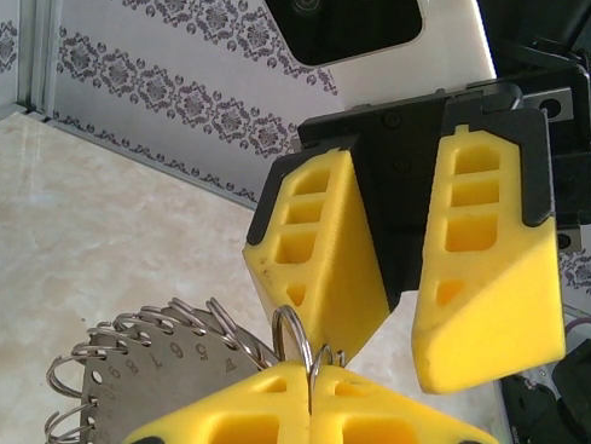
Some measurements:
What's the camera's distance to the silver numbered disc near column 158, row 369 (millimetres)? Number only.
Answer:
131
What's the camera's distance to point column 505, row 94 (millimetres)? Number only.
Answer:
126
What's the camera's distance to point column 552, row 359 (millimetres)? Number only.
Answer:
100
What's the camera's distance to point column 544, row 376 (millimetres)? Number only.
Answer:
602
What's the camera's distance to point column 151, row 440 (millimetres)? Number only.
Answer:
65
